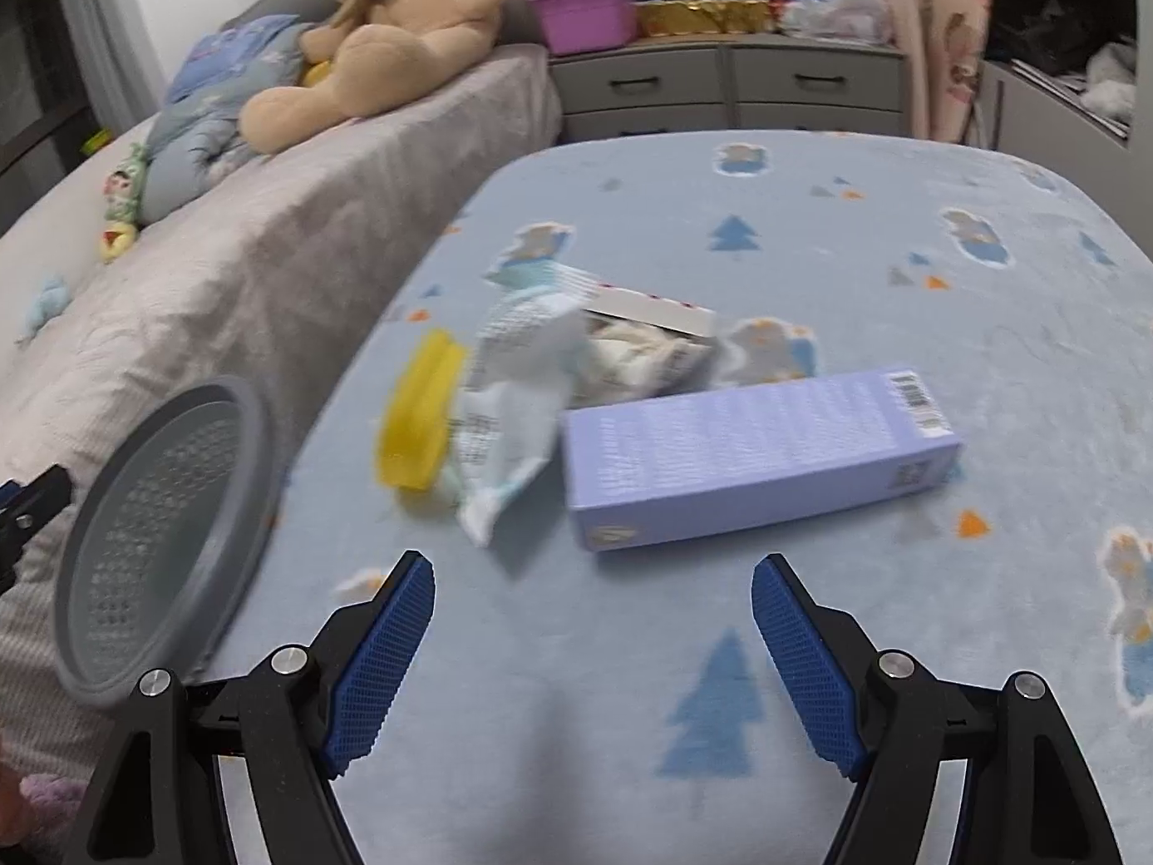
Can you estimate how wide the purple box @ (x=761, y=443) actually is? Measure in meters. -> Roughly 0.052 m.
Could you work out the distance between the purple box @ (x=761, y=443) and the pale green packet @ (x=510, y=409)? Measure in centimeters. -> approx 9.2 cm
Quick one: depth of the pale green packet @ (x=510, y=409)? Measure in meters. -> Approximately 0.190 m.
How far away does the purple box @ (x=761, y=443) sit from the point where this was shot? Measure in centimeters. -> Its depth is about 16.9 cm.
